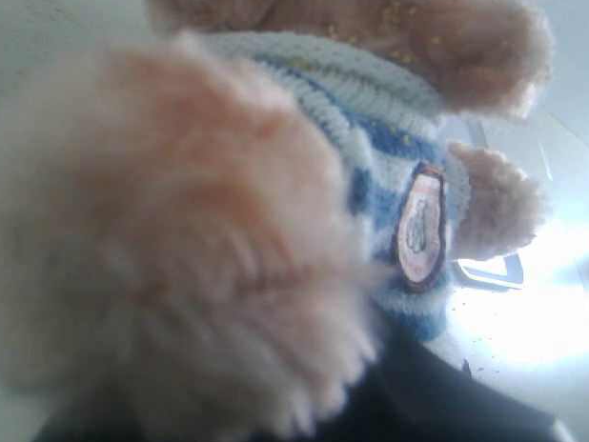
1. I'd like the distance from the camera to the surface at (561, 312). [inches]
28.0
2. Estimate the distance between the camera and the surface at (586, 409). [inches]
25.8
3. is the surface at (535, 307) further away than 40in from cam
No.
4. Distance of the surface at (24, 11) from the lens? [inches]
9.8
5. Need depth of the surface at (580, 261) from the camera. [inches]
35.7
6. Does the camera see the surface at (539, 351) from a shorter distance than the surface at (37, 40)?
No.
